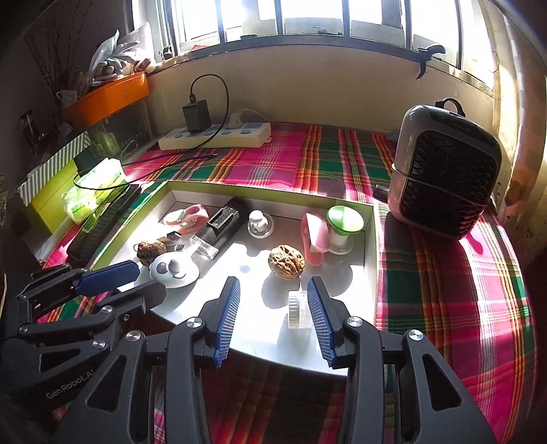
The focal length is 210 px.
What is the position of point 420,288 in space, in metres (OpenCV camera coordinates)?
(0.136, 0.054, 0.152)

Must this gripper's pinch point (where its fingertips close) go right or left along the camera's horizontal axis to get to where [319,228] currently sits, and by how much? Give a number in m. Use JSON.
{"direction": "right", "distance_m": 0.040}

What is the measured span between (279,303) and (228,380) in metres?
0.073

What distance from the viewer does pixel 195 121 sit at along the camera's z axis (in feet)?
1.229

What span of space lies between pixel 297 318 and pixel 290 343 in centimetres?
2.6

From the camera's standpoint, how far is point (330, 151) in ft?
1.109

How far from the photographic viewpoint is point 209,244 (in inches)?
7.24

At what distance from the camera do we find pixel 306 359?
0.126 metres

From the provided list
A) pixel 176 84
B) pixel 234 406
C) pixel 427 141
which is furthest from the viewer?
pixel 176 84

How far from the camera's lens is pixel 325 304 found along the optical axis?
91 mm

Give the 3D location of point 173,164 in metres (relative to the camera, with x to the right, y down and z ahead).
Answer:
(-0.172, -0.113, 0.328)

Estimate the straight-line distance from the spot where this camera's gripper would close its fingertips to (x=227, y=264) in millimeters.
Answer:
72

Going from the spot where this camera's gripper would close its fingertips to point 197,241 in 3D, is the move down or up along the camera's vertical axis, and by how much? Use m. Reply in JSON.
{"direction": "up", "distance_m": 0.025}

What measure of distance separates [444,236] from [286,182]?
8.23 inches

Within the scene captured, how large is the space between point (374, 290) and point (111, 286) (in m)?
0.194

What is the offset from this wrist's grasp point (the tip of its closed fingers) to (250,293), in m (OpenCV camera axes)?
(-0.019, 0.016, 0.038)

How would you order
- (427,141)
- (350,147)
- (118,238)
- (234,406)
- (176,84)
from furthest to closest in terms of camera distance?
(176,84) > (350,147) > (118,238) > (427,141) > (234,406)

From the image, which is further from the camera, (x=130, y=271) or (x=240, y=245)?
(x=240, y=245)

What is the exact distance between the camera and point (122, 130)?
0.395 metres

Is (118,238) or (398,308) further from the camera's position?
(118,238)

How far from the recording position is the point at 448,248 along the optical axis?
176mm

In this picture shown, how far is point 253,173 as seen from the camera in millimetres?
291

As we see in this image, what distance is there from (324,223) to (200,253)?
0.122 metres

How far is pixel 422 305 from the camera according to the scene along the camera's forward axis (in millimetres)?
140

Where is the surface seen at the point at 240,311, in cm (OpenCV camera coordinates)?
(-2.4, 6.5, 15.6)

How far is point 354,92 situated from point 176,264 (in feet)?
1.487

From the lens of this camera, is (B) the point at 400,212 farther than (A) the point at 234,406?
Yes
